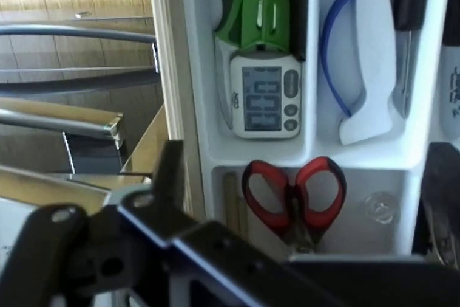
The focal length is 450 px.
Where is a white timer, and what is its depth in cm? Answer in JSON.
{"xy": [266, 72], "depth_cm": 38.8}
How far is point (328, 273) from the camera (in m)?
0.092
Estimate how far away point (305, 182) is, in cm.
39.5
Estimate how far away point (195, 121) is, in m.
0.388
